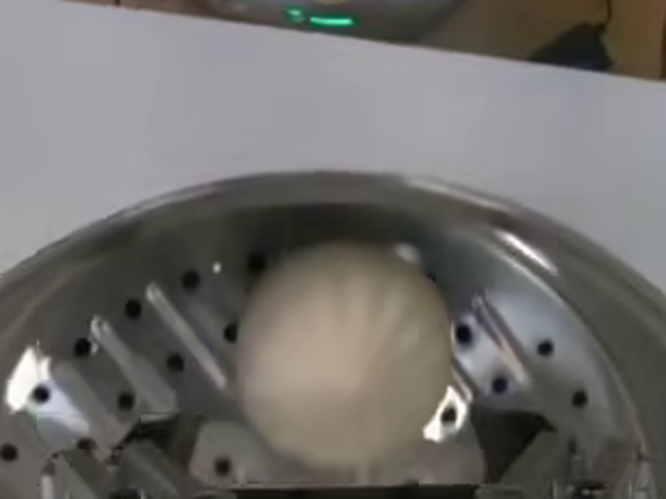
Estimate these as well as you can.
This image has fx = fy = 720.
[INFO] the bun at (341,359) distance from viewpoint (cm): 21.8
[INFO] depth excess of the surface at (500,359) over the surface at (406,339) (cm): 4.9
[INFO] distance from the surface at (632,380) to the bun at (341,359) (cm): 12.7
